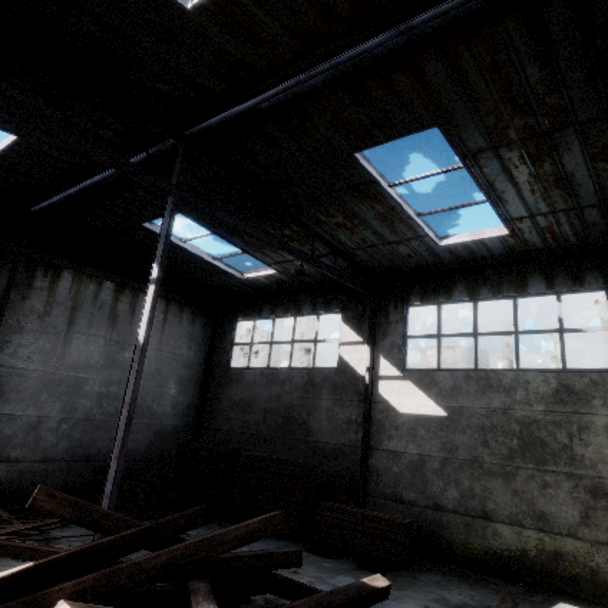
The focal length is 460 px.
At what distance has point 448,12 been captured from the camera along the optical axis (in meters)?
5.93

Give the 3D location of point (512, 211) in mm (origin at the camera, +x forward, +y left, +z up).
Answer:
(10379, -4896, 2196)

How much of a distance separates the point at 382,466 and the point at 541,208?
8391mm

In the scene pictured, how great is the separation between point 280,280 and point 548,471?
10358 millimetres

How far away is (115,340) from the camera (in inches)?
665

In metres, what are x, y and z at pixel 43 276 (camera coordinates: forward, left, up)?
(15.20, 8.37, 0.98)

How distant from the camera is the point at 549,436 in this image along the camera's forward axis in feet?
36.3

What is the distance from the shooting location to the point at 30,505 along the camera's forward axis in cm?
586

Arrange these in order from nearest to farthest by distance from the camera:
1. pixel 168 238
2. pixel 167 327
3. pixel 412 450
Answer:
pixel 168 238 → pixel 412 450 → pixel 167 327

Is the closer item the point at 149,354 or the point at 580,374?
the point at 580,374

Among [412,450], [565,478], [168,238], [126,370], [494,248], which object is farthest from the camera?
[126,370]

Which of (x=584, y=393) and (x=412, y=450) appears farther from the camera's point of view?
(x=412, y=450)

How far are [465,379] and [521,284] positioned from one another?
3022 millimetres

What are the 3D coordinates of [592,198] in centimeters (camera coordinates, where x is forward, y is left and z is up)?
(941, -620, 228)

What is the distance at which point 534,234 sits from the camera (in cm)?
1114

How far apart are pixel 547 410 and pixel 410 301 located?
4.90 metres

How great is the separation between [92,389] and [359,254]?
33.3 feet

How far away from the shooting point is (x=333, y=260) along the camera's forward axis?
14684 millimetres

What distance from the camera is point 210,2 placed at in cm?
621

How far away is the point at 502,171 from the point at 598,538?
322 inches

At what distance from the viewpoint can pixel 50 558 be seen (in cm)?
501

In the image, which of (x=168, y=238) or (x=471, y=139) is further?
(x=168, y=238)

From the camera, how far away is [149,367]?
1786 centimetres
